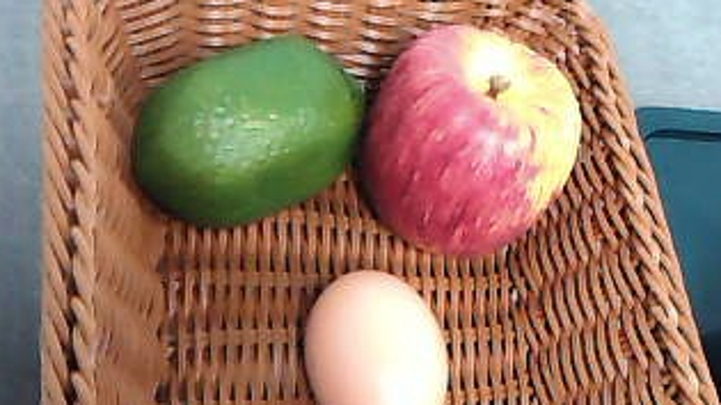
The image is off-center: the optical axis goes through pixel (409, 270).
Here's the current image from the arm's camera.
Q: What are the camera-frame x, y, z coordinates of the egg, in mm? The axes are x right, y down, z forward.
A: (-11, 20, 315)
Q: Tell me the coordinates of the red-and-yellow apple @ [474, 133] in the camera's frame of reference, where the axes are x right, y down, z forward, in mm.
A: (20, -43, 324)
